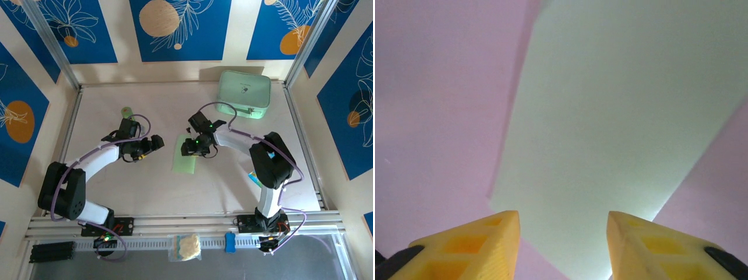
The paper seen at (620,128): still ahead of the fingertips after they advance 2 cm in the direction they face? -> yes
Does reaching the paper seen at (620,128) mean moving the hand left or right? -> right
To aim straight at the paper seen at (620,128), how far up or down in the gripper's frame should the gripper travel in cm? -> up by 2.6 cm
